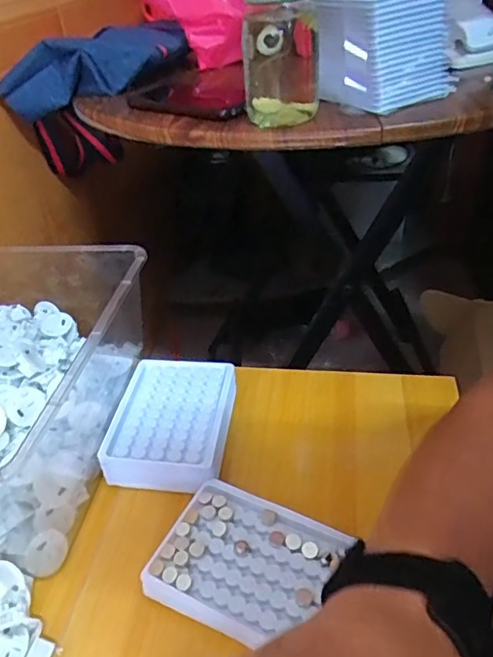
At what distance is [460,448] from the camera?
32.4 centimetres

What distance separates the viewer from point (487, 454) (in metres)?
0.312

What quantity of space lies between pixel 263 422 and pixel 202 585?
182mm

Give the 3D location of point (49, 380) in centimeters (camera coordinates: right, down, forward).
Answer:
(-17.7, 4.7, 47.1)

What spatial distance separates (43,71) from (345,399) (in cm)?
57.1

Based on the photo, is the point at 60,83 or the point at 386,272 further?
the point at 386,272

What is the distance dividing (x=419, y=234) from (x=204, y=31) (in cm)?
100.3

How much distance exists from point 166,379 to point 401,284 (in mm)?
1285

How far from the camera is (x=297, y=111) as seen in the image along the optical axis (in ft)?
1.813

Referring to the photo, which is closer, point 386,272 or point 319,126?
point 319,126

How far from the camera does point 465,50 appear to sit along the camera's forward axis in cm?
66.0

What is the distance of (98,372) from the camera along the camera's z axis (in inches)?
20.25

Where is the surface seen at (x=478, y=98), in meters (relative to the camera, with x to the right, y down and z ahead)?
(0.232, -0.231, 0.555)

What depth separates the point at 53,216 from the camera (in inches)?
34.91

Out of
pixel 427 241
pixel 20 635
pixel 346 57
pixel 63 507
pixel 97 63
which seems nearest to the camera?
pixel 20 635

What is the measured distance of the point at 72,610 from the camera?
0.379 m

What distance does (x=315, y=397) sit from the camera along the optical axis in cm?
53.2

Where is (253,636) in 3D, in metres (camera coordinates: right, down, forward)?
(0.004, 0.197, 0.340)

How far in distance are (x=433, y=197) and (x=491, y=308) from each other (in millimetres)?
749

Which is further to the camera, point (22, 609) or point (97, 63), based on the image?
point (97, 63)

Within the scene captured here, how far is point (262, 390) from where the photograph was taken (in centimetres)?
54.8

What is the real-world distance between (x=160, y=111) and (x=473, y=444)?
496 millimetres

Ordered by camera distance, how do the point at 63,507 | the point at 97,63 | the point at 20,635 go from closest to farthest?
the point at 20,635 → the point at 63,507 → the point at 97,63
